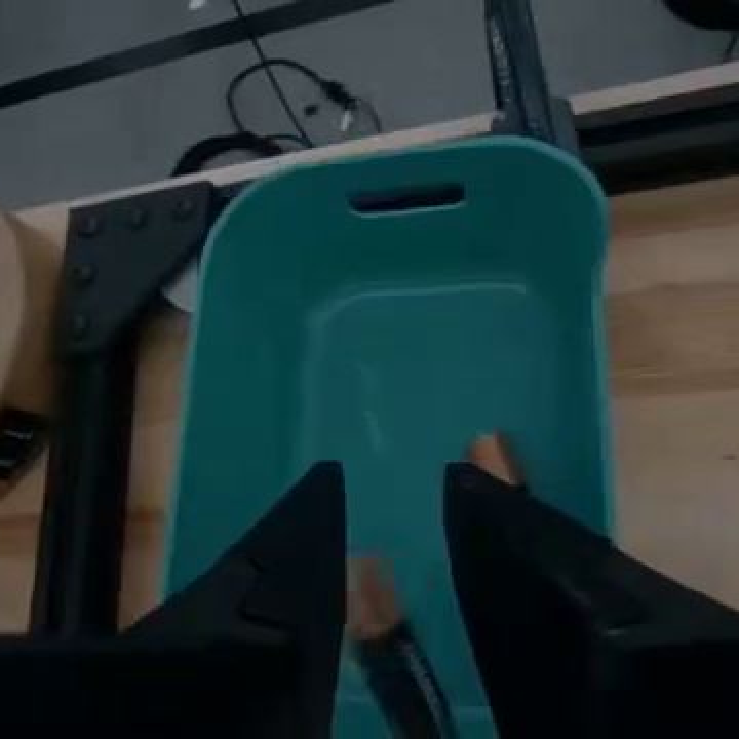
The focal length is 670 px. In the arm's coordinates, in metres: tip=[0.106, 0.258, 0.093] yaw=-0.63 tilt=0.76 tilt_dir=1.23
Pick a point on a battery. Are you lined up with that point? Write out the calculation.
Battery: at (378, 602)
Spot straight below the gripper: (453, 552)
Gap right in the image: about -0.021 m
Gap up in the image: about -0.014 m
Image right, in the arm's axes = (cos(yaw), sin(yaw)) = (cos(-0.63), sin(-0.63)) = (0.808, -0.589)
Image up, in the arm's axes = (-sin(yaw), cos(yaw)) = (0.589, 0.808)
Move = gap right * image right + gap up * image up = -0.021 * (0.808, -0.589) + (-0.014) * (0.589, 0.808) = (-0.025, 0.001) m
Target = tip + move = (0.106, 0.258) + (-0.025, 0.001) = (0.081, 0.259) m
Length of the move = sqrt((-0.025)^2 + 0.001^2) = 0.025 m
Lined up (within 0.02 m)? 0.025 >= 0.02, so no
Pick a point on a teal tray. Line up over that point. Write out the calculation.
Teal tray: at (389, 308)
Spot straight below the gripper: (453, 552)
Gap right in the image: about -0.016 m
Gap up in the image: about 0.078 m
Image right, in the arm's axes = (cos(yaw), sin(yaw)) = (cos(-0.63), sin(-0.63)) = (0.808, -0.589)
Image up, in the arm's axes = (-sin(yaw), cos(yaw)) = (0.589, 0.808)
Move = gap right * image right + gap up * image up = -0.016 * (0.808, -0.589) + 0.078 * (0.589, 0.808) = (0.033, 0.072) m
Target = tip + move = (0.106, 0.258) + (0.033, 0.072) = (0.139, 0.330) m
Length of the move = sqrt(0.033^2 + 0.072^2) = 0.079 m
Lined up to begin with (within 0.02 m)? 0.079 >= 0.02, so no
